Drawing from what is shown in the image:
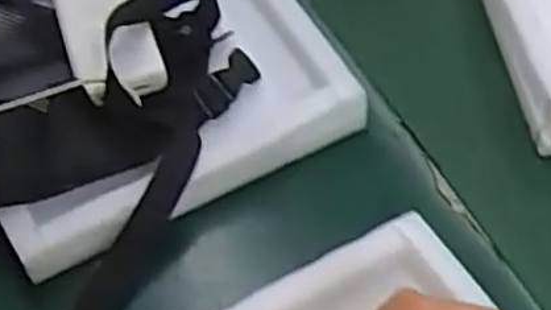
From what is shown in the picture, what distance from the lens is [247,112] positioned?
0.667 meters

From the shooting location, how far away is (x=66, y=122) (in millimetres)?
664

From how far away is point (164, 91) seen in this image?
0.672m

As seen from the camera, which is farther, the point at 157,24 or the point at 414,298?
the point at 157,24

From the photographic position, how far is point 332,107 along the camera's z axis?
2.161ft

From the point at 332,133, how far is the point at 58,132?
0.217 meters

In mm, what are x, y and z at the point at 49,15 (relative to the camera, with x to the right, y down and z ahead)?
(-196, -121, 727)

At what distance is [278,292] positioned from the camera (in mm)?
578

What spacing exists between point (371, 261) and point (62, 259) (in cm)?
21.8

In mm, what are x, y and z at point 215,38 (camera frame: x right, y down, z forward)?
(-50, -97, 710)

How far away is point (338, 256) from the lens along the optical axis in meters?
0.593

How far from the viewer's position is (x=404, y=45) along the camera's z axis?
0.954 meters

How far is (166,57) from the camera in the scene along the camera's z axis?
684mm

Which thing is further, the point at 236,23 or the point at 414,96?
the point at 414,96

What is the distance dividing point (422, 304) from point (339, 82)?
20.3 cm

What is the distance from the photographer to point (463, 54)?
930 millimetres

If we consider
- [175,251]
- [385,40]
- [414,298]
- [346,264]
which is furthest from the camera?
[385,40]

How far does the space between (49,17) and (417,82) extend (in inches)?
17.12

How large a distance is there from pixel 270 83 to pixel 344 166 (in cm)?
8.9

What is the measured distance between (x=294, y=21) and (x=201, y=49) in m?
0.079

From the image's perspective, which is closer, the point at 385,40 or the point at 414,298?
the point at 414,298

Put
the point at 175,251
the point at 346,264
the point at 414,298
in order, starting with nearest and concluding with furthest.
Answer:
the point at 414,298 → the point at 346,264 → the point at 175,251

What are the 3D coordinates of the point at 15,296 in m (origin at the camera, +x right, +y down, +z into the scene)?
(-0.196, 0.106, 0.636)
